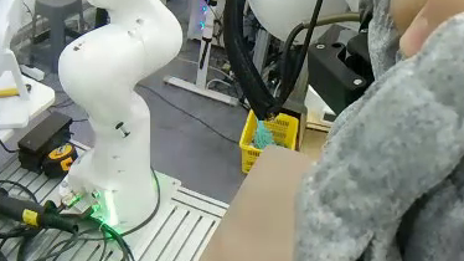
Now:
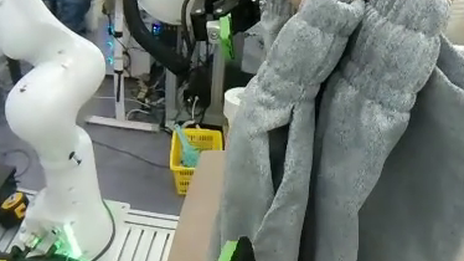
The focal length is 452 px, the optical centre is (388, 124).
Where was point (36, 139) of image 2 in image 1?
[85, 101]
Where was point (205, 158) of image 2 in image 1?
[268, 152]
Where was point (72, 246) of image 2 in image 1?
[109, 213]
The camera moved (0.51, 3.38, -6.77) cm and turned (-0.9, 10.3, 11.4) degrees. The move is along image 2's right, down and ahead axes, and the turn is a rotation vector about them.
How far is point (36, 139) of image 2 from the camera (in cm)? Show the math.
Match in image 1: (85, 101)
Lens distortion: too large to triangulate
Depth by eye: about 54.9 cm
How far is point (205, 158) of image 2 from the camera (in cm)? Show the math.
Match in image 1: (268, 152)
Lens distortion: too large to triangulate
Depth by eye: about 88.4 cm
